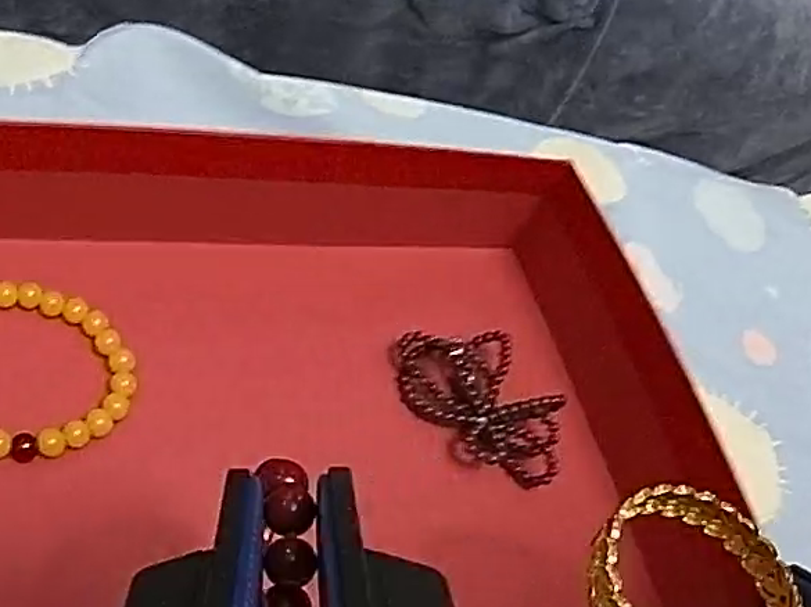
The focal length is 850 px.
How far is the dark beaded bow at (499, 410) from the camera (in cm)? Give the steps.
Physical size ≈ 6.3 cm
Edges: (416, 332), (557, 465)
Size in the image = √((557 − 416)² + (465 − 332)²) = 194 px
Depth = focal length × physical size / size in the image = 850 × 6.3 / 194 = 27.6 cm
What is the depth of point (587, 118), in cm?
87.4
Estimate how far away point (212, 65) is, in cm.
33.3
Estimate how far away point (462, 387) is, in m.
0.266
